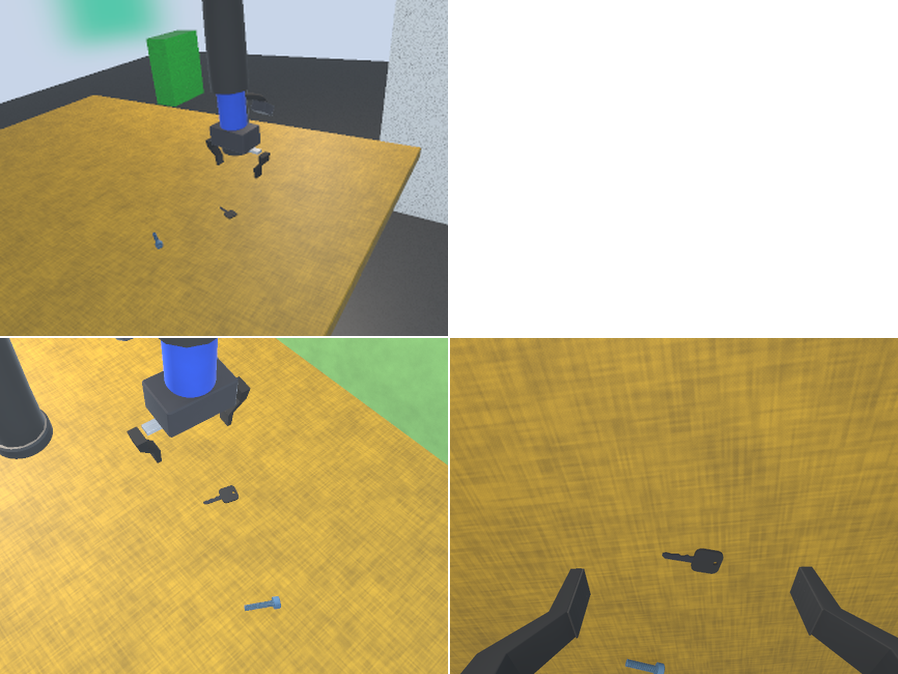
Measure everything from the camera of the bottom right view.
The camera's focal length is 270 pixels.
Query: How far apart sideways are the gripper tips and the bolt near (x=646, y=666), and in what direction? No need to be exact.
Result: Roughly 4 cm left for the bolt near (x=646, y=666).
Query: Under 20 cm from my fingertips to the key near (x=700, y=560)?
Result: Yes.
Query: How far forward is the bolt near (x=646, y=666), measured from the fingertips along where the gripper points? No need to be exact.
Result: 6 cm ahead.
